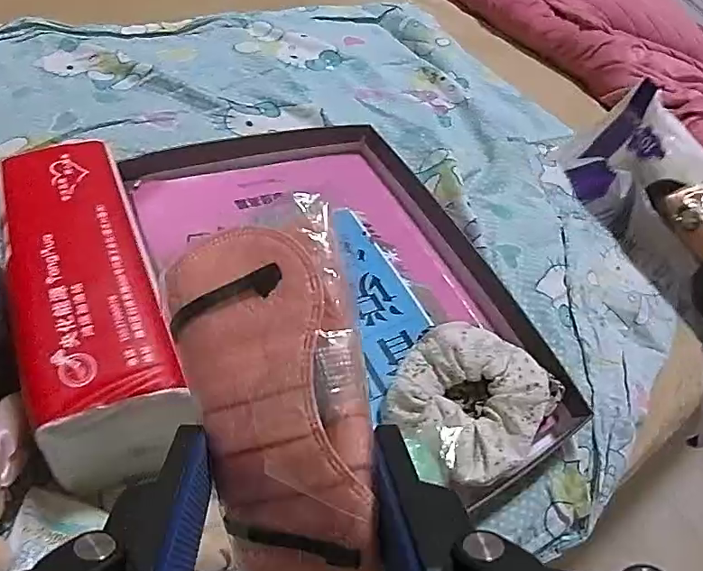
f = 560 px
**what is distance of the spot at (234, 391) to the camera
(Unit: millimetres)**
I'd estimate 112 millimetres.

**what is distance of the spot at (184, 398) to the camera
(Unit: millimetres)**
I'd estimate 227 millimetres.

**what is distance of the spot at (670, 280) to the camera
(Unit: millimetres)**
I'd estimate 149 millimetres.

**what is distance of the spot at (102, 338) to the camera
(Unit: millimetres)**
I'd estimate 222 millimetres.

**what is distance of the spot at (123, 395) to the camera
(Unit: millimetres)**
I'd estimate 210 millimetres.

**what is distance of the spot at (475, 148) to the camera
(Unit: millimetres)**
I'd estimate 543 millimetres.

